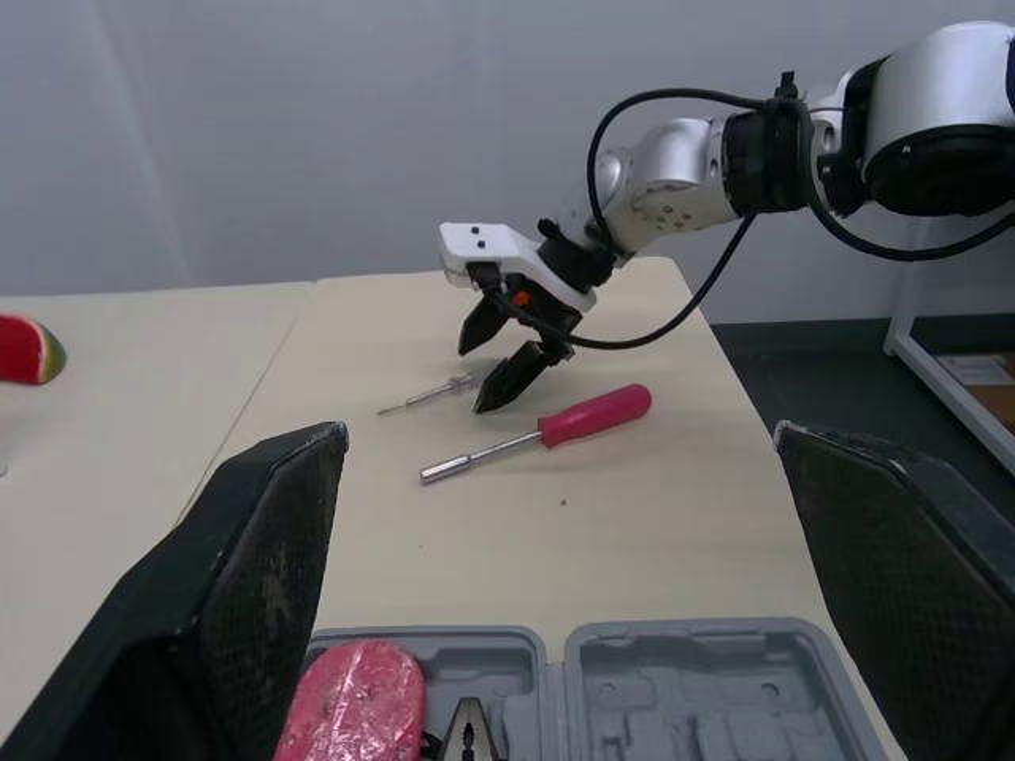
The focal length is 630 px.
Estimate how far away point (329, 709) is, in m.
0.26
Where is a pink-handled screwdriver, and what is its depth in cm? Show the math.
Position in the image: (628, 403)
Endpoints: (420, 477), (650, 395)
Apparent span = √((650 − 420)² + (477 − 395)²) = 244 px
Actual span ≈ 16.8 cm
Depth = focal length × actual span ÷ apparent span = 630 × 16.8 ÷ 244 = 43.4 cm
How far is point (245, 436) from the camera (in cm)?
45.8
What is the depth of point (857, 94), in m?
0.31
